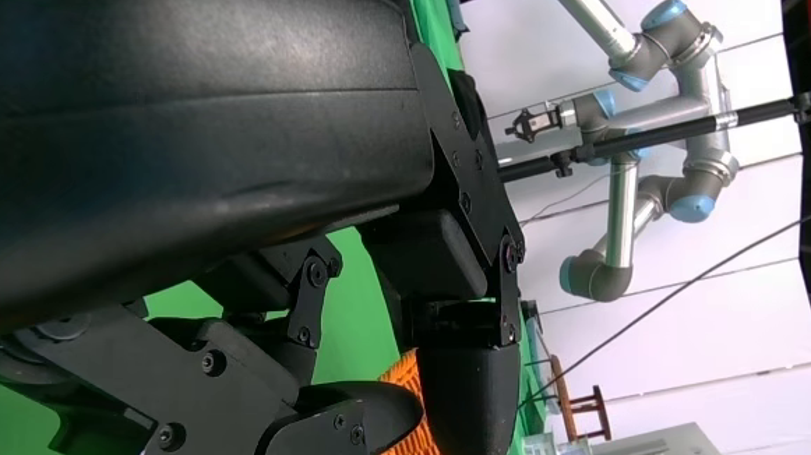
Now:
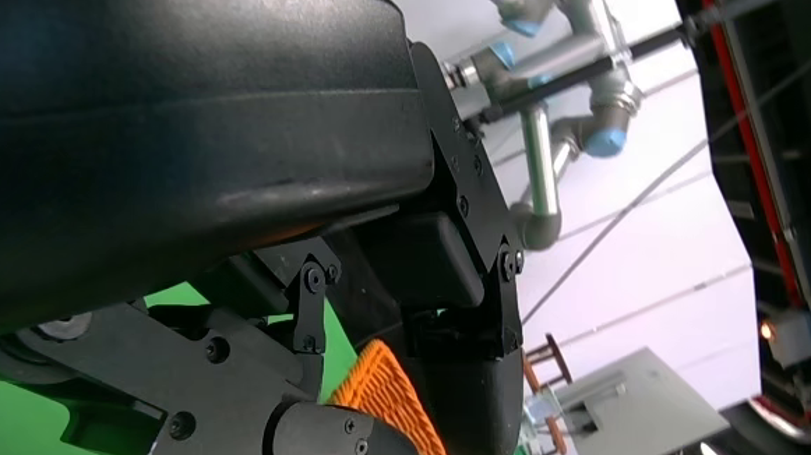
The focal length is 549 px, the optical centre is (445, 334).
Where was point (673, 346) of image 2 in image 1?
[723, 428]
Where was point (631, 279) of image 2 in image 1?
[692, 350]
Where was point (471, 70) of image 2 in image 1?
[570, 112]
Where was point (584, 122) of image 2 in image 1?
[674, 183]
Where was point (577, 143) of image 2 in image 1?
[662, 202]
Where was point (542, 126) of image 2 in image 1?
[630, 178]
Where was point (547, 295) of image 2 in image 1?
[601, 346]
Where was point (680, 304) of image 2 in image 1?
[738, 386]
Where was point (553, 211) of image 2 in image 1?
[625, 265]
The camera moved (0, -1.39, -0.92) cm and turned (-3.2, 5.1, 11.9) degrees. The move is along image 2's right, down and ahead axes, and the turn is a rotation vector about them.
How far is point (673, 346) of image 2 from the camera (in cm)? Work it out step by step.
Same point in image 1: (723, 428)
Lens distortion: small
Without the rotation = (723, 428) rotated by (3.2, -5.1, -11.9) degrees = (673, 342)
Disparity in y = 342 − 346 = -4 px, too small to triangulate
Estimated depth ≈ 214.0 cm
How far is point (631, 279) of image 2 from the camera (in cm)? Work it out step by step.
Same point in image 1: (692, 350)
Lens distortion: small
Without the rotation = (692, 350) rotated by (3.2, -5.1, -11.9) degrees = (631, 275)
Disparity in y = 275 − 279 = -4 px, too small to triangulate
Estimated depth ≈ 206.3 cm
